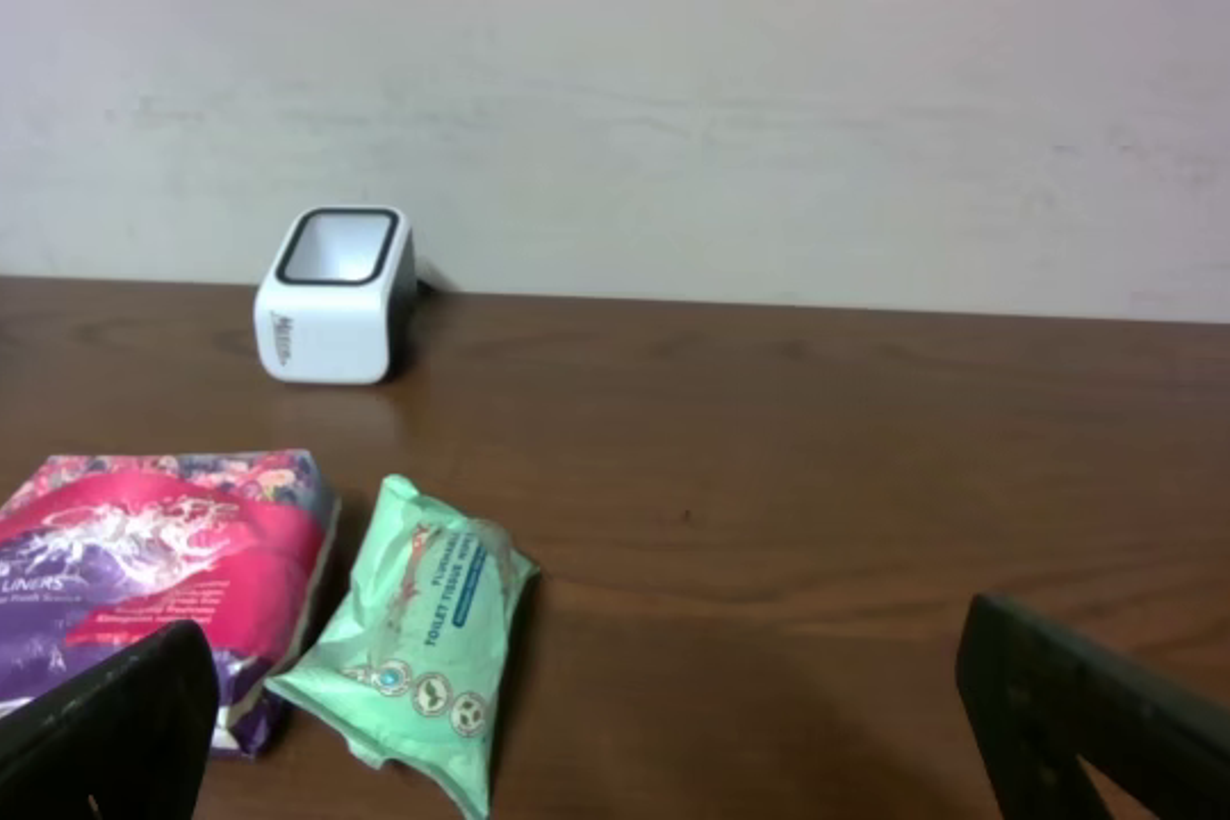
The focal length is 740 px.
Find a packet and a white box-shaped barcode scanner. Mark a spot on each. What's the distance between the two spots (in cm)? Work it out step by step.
Packet: pixel (397, 675), depth: about 24.3 cm
White box-shaped barcode scanner: pixel (340, 285), depth: about 46.4 cm
Difference across the image: about 18.6 cm
Depth difference = 46.4 - 24.3 = 22.1 cm
Straight-line distance = sqrt(difference across the image^2 + depth difference^2) = sqrt(18.6^2 + 22.1^2) = 28.9 cm
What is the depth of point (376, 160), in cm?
56.4
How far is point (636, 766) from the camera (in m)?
0.255
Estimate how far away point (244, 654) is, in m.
0.239
